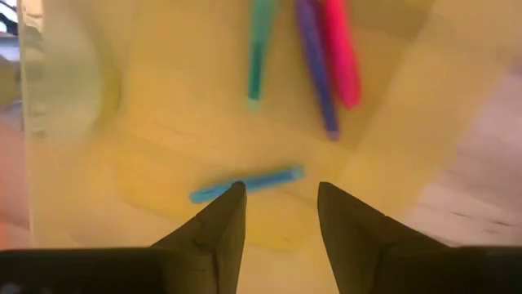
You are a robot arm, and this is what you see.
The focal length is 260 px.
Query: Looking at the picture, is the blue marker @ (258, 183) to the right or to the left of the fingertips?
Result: Left.
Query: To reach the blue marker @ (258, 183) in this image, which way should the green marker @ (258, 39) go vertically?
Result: Down.
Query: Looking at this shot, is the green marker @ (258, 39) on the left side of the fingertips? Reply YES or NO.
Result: YES.
